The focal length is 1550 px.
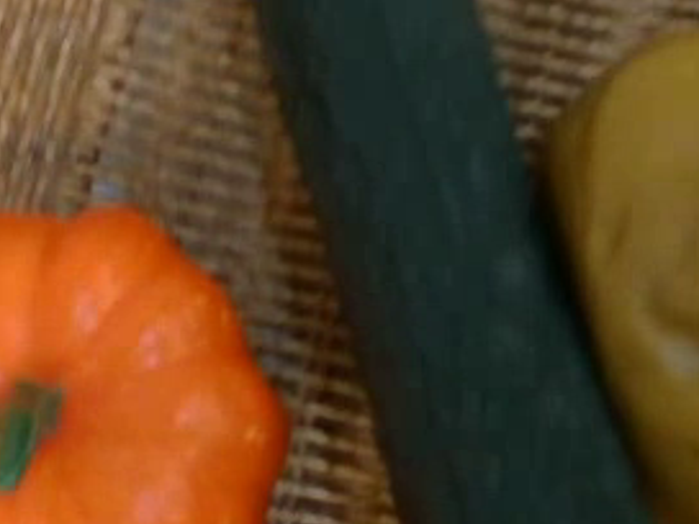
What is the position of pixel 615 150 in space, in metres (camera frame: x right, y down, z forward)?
(0.040, -0.017, 0.239)

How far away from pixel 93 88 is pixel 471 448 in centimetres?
12.5

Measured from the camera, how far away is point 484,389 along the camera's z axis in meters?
0.231

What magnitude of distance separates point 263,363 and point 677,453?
93 mm

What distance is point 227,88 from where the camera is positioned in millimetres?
315

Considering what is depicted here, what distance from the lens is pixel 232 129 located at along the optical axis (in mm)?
312

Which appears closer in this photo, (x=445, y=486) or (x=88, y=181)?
(x=445, y=486)

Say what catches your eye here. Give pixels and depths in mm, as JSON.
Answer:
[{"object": "cucumber", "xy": [433, 245], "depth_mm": 241}]

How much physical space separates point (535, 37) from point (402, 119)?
6.8cm

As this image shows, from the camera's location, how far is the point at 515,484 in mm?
225

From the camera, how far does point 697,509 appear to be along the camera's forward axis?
9.28 inches

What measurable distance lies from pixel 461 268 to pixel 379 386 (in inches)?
0.89

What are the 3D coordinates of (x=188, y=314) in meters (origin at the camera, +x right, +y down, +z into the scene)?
(-0.026, 0.009, 0.255)

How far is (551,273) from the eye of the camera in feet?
0.790

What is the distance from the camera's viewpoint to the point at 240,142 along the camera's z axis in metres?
0.311

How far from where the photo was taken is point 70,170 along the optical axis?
0.308 m
